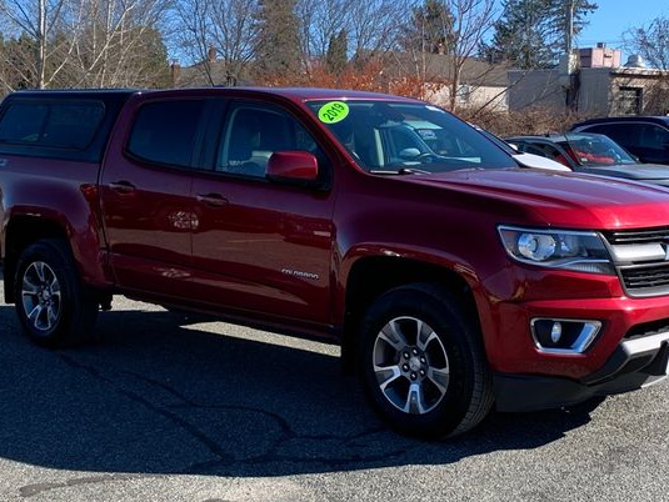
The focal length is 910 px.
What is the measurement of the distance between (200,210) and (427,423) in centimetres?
204

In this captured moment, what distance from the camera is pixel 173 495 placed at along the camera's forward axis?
423cm

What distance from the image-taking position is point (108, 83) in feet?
69.4

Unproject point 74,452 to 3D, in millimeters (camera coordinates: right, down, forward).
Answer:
(-1356, 1053, 4777)

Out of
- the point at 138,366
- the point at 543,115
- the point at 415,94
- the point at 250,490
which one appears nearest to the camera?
the point at 250,490

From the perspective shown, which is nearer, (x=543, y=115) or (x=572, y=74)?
(x=543, y=115)

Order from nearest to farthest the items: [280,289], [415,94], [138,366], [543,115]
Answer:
1. [280,289]
2. [138,366]
3. [415,94]
4. [543,115]

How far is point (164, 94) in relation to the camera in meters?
6.45

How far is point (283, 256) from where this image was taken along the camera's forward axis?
17.5 feet

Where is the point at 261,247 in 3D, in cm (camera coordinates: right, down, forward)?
(-44, -2, 546)

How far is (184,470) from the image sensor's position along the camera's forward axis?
454 centimetres

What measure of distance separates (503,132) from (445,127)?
22.8m

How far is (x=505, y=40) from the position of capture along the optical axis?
24118mm

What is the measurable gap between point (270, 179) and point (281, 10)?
3601cm

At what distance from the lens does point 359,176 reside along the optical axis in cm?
508

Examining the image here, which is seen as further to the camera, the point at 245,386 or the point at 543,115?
the point at 543,115

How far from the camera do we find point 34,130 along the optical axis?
7405 millimetres

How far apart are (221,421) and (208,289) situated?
95cm

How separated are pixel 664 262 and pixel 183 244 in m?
2.98

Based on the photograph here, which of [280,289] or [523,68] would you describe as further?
[523,68]

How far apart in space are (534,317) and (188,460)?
1.89 meters

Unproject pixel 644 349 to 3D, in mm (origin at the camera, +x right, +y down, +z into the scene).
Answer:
(1511, 478, 4419)

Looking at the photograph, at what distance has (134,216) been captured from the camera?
6.24 m
